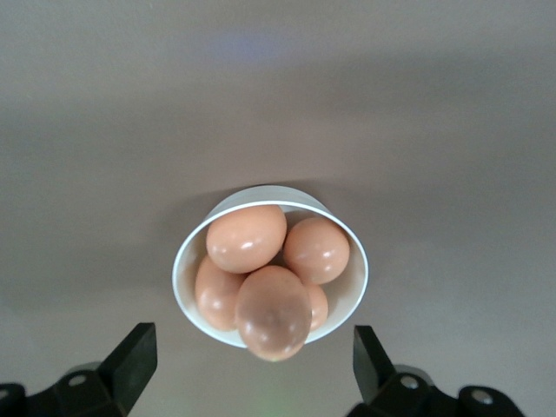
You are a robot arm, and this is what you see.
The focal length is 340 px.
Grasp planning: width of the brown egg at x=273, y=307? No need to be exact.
roughly 4 cm
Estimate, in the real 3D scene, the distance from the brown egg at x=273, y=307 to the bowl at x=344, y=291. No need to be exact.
roughly 7 cm
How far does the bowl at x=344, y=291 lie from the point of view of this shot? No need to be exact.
roughly 23 cm
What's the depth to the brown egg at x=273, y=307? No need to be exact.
roughly 18 cm
